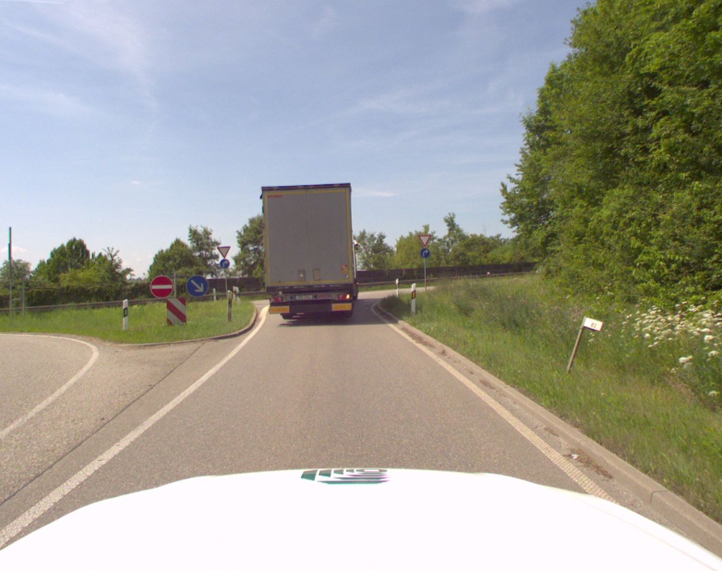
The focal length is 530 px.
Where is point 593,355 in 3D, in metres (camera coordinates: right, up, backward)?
(3.80, -1.13, -8.98)

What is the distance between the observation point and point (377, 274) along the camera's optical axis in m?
54.0

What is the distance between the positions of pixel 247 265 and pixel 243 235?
358 centimetres

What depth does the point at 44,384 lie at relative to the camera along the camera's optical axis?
24.8 ft

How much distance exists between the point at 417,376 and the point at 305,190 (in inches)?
341

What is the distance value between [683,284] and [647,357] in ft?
12.4

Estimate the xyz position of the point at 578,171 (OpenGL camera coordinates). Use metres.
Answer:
(7.73, 4.07, -19.33)

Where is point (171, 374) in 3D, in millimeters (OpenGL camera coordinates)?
(-2925, -1333, -7964)

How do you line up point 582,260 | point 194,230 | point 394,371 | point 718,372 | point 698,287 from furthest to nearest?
point 194,230
point 582,260
point 698,287
point 394,371
point 718,372

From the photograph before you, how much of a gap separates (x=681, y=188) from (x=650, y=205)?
0.85 m

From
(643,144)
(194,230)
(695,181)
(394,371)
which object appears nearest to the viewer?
(394,371)

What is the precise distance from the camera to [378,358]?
356 inches

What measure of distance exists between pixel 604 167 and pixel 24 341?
58.8 feet

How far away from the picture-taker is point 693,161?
11.2m

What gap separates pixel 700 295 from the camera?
9.85 m

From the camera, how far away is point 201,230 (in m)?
56.1

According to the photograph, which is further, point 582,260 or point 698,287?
point 582,260

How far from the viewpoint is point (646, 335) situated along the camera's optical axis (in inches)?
349

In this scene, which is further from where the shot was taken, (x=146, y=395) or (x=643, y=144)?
(x=643, y=144)

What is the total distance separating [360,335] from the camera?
1244cm

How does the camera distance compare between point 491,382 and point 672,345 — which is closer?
point 491,382

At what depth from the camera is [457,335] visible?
34.1 ft

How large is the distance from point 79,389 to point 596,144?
16.6 metres
